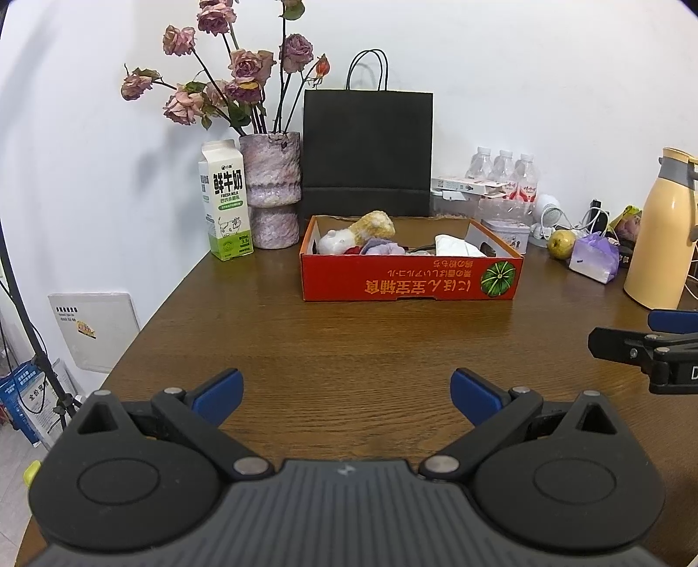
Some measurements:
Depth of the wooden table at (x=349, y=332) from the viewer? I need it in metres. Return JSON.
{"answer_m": 0.392}
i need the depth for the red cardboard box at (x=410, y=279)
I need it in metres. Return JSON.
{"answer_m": 0.442}
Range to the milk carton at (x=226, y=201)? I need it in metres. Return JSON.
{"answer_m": 0.567}
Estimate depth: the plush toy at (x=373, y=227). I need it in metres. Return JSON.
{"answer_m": 0.517}
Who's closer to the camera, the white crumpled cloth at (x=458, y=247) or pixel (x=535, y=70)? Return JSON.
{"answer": "white crumpled cloth at (x=458, y=247)"}
